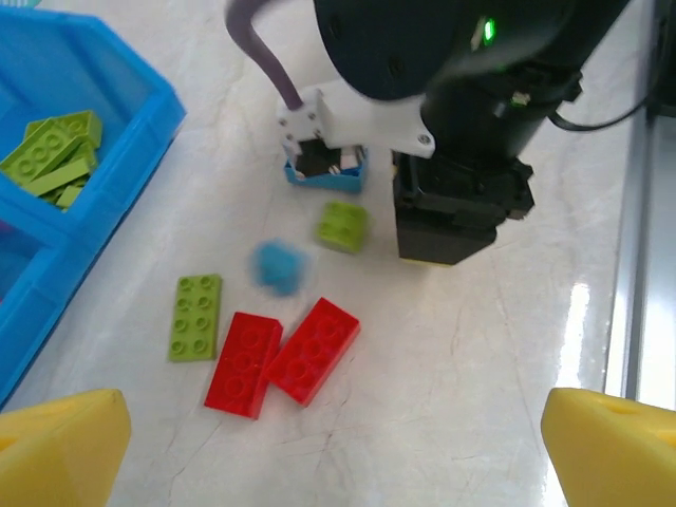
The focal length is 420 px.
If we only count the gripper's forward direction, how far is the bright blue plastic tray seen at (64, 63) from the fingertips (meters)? 0.323 m
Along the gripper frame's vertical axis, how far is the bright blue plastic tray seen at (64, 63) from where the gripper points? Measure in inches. up: 2.6 in
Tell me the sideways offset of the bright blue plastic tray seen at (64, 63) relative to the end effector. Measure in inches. left: 9.1 in
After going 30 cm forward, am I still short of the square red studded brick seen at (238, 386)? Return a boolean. false
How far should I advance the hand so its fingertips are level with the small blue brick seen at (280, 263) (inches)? 7.8 in
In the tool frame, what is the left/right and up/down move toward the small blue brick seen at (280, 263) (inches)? left: 1.5 in, down: 2.6 in
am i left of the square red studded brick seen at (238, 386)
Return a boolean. false
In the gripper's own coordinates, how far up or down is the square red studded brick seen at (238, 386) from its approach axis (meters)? down: 0.117 m
